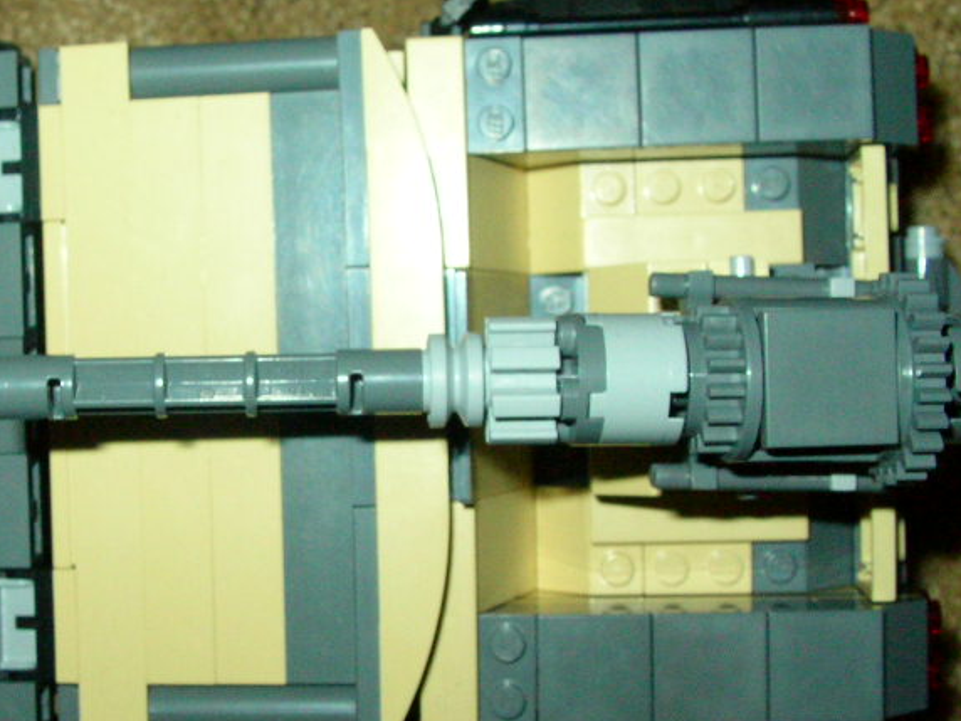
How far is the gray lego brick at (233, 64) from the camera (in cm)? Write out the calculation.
Edges: (130, 75), (339, 63)
Physical size ≈ 2.9 cm
Apparent size = √((339 − 130)² + (75 − 63)²) = 209 px
Focal length ≈ 1790 px
Distance from the camera = focal length × physical size / apparent size = 1790 × 2.9 / 209 = 24.8 cm
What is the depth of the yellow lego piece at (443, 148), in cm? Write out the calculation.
Edges: (435, 36), (447, 268)
Physical size ≈ 3.2 cm
Apparent size = √((447 − 435)² + (268 − 36)²) = 232 px
Distance from the camera = focal length × physical size / apparent size = 1790 × 3.2 / 232 = 24.7 cm
